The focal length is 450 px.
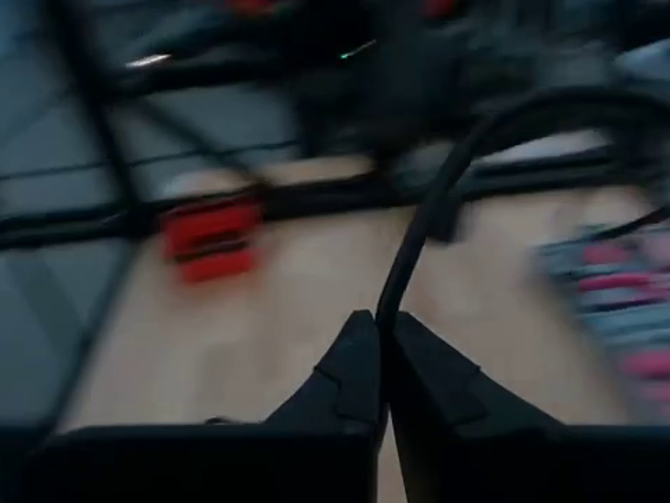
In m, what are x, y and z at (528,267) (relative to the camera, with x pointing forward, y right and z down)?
(0.554, 0.239, 0.020)

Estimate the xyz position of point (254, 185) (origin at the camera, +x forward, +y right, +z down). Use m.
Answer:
(0.683, -0.121, -0.100)

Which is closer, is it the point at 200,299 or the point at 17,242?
the point at 200,299

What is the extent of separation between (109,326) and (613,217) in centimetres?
67.9

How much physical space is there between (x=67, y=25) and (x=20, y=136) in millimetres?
3195

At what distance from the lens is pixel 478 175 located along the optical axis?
2.372 feet

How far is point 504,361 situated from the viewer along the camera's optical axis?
1.471 feet

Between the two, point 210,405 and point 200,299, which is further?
point 200,299

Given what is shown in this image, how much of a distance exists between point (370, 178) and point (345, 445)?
2.301 ft

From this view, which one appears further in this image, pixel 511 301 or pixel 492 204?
pixel 492 204

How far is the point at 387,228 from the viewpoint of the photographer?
25.50 inches

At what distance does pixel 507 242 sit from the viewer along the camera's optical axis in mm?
602

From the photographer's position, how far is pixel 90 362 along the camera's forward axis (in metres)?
0.49

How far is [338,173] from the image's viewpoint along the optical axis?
769mm

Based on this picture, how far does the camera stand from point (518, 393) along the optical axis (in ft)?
1.37

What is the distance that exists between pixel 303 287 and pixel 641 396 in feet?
1.18

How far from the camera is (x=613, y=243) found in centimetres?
55.2
